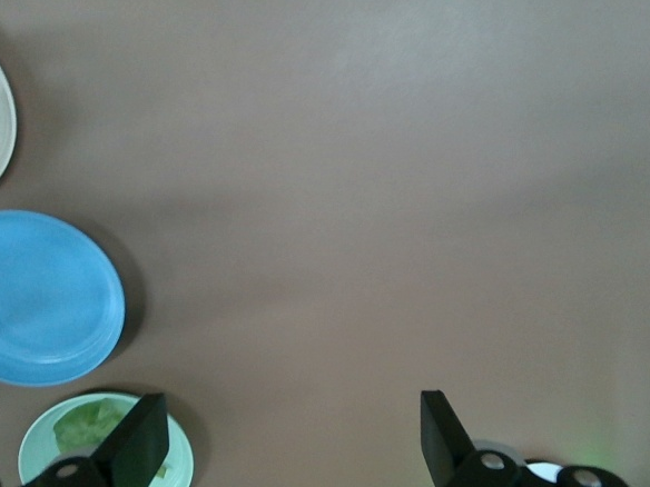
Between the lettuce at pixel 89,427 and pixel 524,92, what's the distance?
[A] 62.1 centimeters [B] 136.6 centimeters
A

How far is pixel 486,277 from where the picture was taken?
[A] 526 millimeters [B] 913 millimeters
A

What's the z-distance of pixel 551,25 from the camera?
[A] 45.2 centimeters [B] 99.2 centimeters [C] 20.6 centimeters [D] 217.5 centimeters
A

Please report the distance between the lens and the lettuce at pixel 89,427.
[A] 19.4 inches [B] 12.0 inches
A

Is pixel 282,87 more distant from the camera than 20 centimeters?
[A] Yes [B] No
A

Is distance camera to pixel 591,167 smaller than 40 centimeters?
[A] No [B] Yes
A

